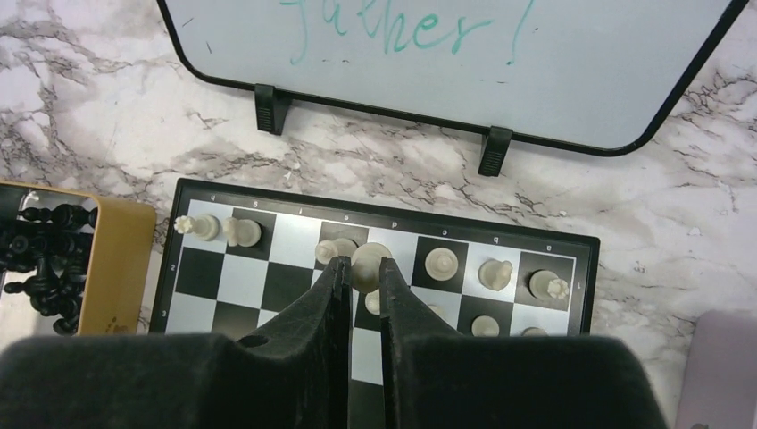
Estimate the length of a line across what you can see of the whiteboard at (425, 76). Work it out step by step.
True span ≈ 29.0 cm
Edge pixels: (200, 76), (693, 76)
Span in the image = 693 − 200 = 493 px
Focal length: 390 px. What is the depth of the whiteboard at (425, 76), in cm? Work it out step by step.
Depth = focal length × true span ÷ span in the image = 390 × 29.0 ÷ 493 = 22.9 cm
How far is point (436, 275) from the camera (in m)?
0.235
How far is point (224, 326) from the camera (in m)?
0.256
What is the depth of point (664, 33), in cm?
17.8
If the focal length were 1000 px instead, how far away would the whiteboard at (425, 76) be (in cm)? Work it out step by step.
Depth = focal length × true span ÷ span in the image = 1000 × 29.0 ÷ 493 = 58.8 cm
